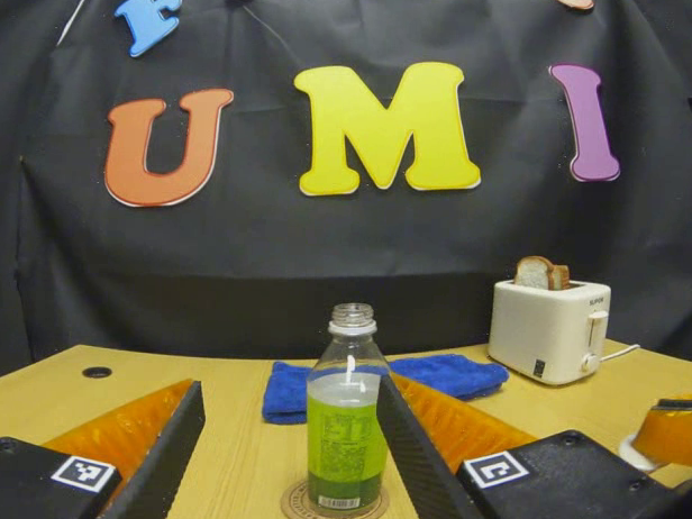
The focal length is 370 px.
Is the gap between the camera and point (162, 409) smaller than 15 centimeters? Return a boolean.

true

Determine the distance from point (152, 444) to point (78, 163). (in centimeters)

74.3 centimeters

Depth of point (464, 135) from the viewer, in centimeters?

59.7 centimeters

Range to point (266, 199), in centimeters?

58.7 centimeters

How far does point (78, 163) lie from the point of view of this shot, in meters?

0.566 meters

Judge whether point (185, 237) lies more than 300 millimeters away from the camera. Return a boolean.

true

